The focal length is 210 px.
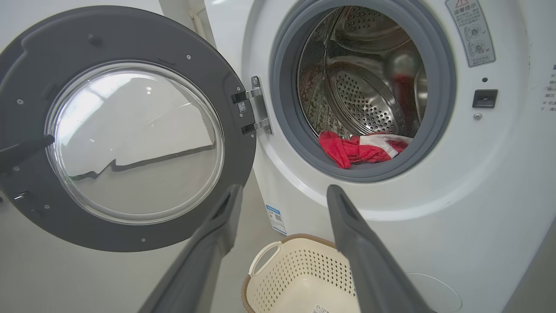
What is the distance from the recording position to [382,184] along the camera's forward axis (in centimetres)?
39.1

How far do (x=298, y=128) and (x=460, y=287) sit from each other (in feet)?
1.404

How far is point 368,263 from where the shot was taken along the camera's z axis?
6.1cm

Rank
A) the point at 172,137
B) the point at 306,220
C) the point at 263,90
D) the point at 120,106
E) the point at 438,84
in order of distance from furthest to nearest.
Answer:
1. the point at 306,220
2. the point at 263,90
3. the point at 172,137
4. the point at 120,106
5. the point at 438,84

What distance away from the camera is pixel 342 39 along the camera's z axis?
1.970 ft

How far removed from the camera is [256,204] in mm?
846

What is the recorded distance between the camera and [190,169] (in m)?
0.437

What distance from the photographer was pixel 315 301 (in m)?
0.504

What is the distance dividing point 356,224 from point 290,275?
21.38 inches

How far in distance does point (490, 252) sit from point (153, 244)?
58.2 cm

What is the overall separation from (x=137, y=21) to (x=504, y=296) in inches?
28.91

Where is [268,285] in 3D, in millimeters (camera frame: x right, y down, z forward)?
(-23, 303, 490)

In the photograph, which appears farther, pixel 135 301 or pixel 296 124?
pixel 135 301

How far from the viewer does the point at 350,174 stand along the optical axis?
16.74 inches

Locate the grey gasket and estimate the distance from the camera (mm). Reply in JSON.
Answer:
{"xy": [287, 100], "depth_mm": 485}

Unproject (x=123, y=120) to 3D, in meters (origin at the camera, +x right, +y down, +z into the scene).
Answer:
(-0.266, -0.062, 0.356)

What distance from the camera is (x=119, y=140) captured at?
35.9 cm

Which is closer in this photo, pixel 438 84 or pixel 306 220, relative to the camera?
pixel 438 84
